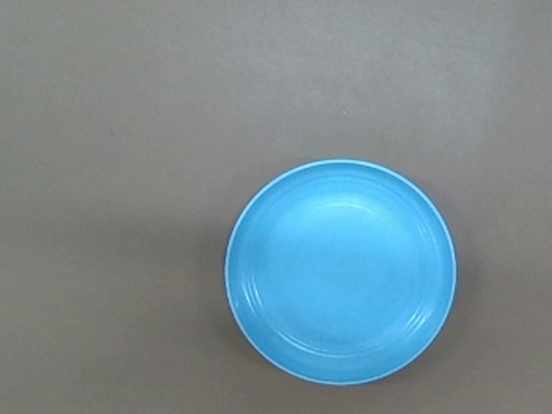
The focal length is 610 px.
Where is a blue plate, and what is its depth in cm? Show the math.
Location: (339, 253)
Edge pixels: (226, 272), (455, 272)
Apparent size = 455 - 226 = 229 px
Physical size ≈ 19.7 cm
Distance from the camera = focal length · physical size / apparent size = 610 · 19.7 / 229 = 52.5 cm
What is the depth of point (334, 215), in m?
0.534
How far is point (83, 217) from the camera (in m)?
0.537
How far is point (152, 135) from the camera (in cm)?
52.8
